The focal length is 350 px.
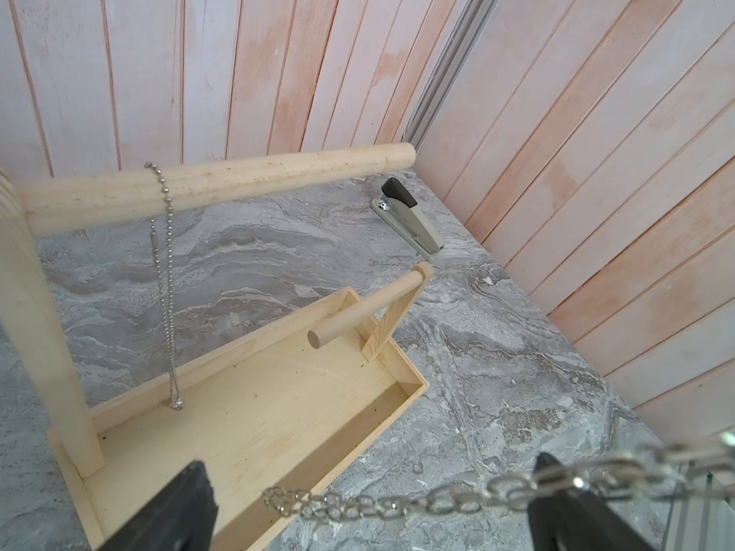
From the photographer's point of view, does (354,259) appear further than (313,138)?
No

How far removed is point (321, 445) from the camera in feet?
1.137

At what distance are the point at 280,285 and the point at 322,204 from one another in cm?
18.1

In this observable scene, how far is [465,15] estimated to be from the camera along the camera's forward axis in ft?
2.082

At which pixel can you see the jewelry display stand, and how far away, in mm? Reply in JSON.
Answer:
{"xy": [269, 422], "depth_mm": 340}

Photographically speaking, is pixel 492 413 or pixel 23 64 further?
pixel 492 413

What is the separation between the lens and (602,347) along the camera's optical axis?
2.070ft

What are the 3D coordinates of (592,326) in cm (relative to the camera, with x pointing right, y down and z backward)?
(40.8, 8.7, -63.5)

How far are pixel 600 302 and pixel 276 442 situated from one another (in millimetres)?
580

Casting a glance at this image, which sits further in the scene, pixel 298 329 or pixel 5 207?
pixel 298 329

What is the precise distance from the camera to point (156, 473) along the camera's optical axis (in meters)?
0.283

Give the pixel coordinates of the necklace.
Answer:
[421,504]

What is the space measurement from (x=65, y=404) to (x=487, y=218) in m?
0.694

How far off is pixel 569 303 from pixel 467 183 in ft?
0.961

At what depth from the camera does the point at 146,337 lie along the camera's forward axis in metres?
0.345

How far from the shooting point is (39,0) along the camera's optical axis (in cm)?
30.6

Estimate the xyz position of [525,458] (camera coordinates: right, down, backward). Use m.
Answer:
(0.196, 0.211, -0.436)

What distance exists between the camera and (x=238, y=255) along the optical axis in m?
0.447

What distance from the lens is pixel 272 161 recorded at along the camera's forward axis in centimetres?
17.7
